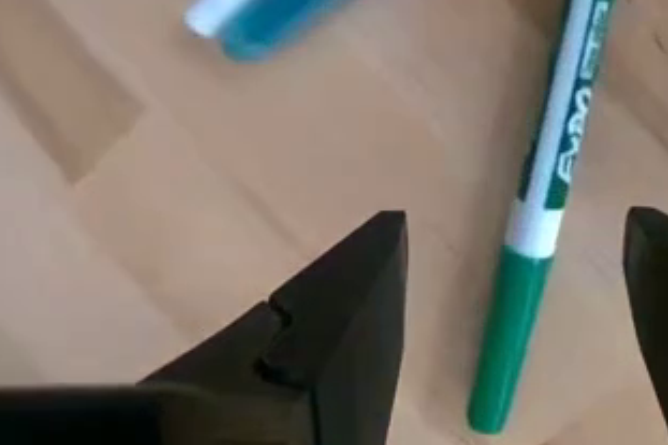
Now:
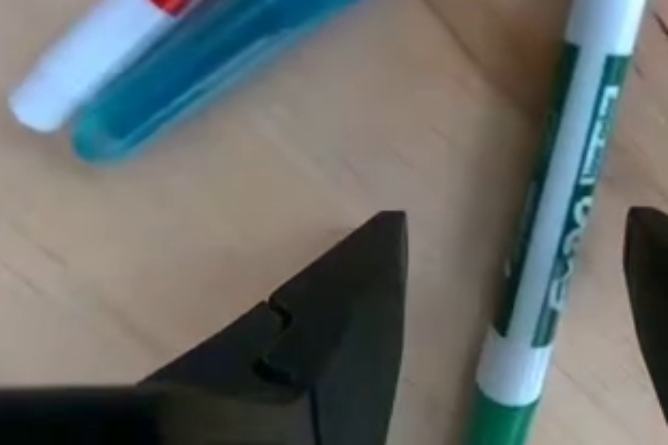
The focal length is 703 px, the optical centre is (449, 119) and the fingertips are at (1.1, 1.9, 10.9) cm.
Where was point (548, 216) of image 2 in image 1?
[556, 105]
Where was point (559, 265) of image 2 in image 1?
[565, 143]
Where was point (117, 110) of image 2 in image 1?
[255, 23]
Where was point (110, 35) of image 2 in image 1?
out of view
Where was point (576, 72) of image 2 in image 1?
out of view
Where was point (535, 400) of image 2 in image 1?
[551, 255]
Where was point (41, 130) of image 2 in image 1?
[204, 35]
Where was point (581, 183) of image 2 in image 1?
[580, 77]
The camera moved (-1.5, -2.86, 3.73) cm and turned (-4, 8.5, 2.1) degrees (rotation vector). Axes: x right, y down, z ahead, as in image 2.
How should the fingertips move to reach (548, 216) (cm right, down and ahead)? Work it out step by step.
Same point in image 1: (556, 105)
Lens distortion: small
Corrected for the turn = (556, 105) rotated by (4, -8.5, -2.1) degrees = (450, 54)
Disparity in y = 54 − 216 = -162 px
Pixels from centre = 54 − 119 = -65 px
Depth = (focal length × move down − pixels from centre × move ahead) / disparity = (703 × (-2.86) − (-65) × 3.73) / (-162) = (-2010.58 − (-242.45)) / (-162) = -1768.13 / (-162) = 10.9 cm
Right of the camera = (x − centre x) × depth / focal length = (548 − 449) × 10.9 / 703 = 1.5 cm
Down from the camera = (y − centre y) × depth / focal length = (216 − 119) × 10.9 / 703 = 1.5 cm
From the fingertips = (right, down, depth) − fingertips = (1.5, 1.5, 10.9) − (1.1, 1.9, 10.9) = (0.4, -0.4, 0.0) cm
If I closed now, would that point be between the fingertips? yes
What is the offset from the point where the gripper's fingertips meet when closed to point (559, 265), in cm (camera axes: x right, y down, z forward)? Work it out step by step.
Same point in image 1: (565, 143)
Lens distortion: small
Corrected for the turn = (565, 143) rotated by (4, -8.5, -2.1) degrees = (460, 92)
Disparity in y = 92 − 265 = -173 px
Pixels from centre = 92 − 119 = -27 px
Depth = (focal length × move down − pixels from centre × move ahead) / disparity = (703 × (-2.86) − (-27) × 3.73) / (-173) = (-2010.58 − (-100.71)) / (-173) = -1909.87 / (-173) = 11.0 cm
Right of the camera = (x − centre x) × depth / focal length = (559 − 449) × 11.0 / 703 = 1.7 cm
Down from the camera = (y − centre y) × depth / focal length = (265 − 119) × 11.0 / 703 = 2.3 cm
From the fingertips = (right, down, depth) − fingertips = (1.7, 2.3, 11.0) − (1.1, 1.9, 10.9) = (0.6, 0.4, 0.1) cm
If I closed now, would that point be between the fingertips? yes
